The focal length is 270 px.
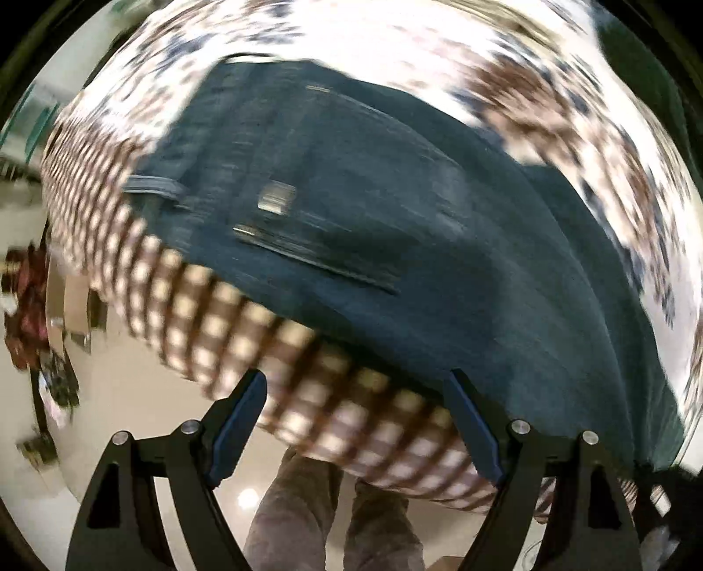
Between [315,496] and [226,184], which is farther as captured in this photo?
[315,496]

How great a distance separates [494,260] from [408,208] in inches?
2.46

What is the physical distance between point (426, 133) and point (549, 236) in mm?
119

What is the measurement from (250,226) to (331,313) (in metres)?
0.069

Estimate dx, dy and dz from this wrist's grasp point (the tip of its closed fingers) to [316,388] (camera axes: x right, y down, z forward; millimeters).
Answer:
(-19, 13, 4)

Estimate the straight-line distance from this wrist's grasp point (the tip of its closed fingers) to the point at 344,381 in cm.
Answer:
1.1

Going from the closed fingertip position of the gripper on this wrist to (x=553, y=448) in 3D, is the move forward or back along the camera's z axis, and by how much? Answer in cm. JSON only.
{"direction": "back", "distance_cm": 7.7}

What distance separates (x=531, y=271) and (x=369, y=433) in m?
0.148

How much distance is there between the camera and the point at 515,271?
0.496 ft

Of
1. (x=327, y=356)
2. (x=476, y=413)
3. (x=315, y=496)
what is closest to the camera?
(x=476, y=413)

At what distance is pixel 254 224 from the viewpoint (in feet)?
0.471

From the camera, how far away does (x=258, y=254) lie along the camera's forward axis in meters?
0.142

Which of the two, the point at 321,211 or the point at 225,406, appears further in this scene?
the point at 321,211

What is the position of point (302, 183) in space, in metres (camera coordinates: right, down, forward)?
(-0.030, -0.068, 0.147)

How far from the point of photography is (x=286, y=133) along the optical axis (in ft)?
0.495

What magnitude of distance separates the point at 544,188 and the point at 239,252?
236 millimetres

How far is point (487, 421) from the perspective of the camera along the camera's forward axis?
0.072m

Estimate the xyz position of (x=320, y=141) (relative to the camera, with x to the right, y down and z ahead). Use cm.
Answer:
(-2.2, -10.2, 15.1)

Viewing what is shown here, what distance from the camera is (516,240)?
0.156 m

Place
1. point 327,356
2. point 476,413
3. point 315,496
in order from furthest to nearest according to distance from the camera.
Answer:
point 315,496 > point 327,356 > point 476,413

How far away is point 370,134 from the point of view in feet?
0.509

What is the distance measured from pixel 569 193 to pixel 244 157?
261 millimetres

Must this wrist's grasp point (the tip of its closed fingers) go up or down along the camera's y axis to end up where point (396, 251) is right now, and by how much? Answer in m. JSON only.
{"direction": "up", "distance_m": 0.061}

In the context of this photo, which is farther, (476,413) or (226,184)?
(226,184)

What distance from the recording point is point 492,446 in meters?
0.062

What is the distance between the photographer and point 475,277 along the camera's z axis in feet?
0.481

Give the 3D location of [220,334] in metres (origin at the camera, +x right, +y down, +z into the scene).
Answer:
(-0.075, 0.021, 0.136)
